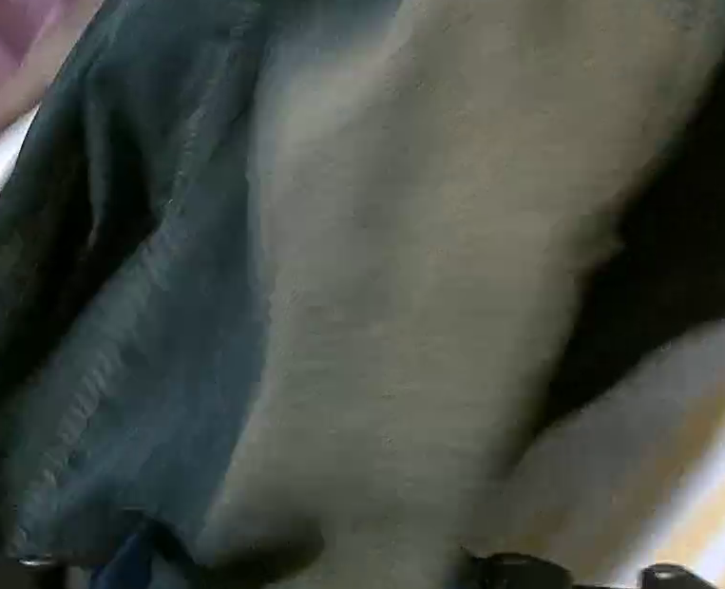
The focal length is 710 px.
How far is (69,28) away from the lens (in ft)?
1.391

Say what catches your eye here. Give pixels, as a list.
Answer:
- blue jeans (165, 231)

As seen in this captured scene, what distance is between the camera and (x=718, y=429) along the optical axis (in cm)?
16.4

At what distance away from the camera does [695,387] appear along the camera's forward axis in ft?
0.564

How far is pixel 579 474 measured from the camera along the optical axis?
0.171 metres

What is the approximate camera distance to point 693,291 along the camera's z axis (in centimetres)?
18.6

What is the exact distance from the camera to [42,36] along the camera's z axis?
41.7cm

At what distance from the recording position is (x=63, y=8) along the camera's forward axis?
411mm
